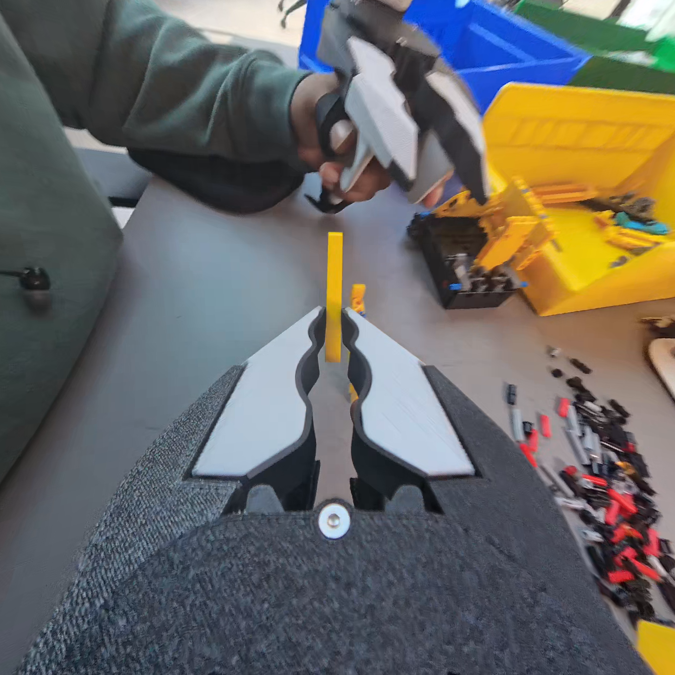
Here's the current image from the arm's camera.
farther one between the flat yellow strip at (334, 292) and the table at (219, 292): table
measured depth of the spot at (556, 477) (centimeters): 19.4
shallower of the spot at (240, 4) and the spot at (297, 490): spot at (297, 490)
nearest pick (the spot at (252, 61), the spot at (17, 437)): spot at (17, 437)
